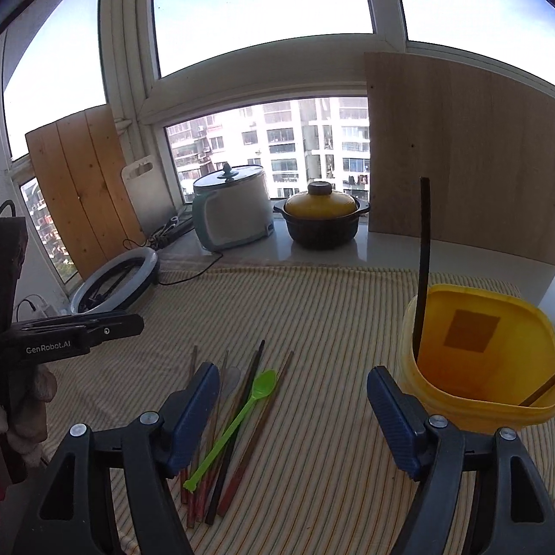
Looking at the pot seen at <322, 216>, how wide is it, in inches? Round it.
6 inches or so.
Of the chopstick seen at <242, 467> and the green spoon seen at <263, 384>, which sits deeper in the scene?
The green spoon, by depth.
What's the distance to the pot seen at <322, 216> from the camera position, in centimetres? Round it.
47 centimetres.
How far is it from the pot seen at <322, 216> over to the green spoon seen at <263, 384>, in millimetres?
It comes to 322 millimetres.
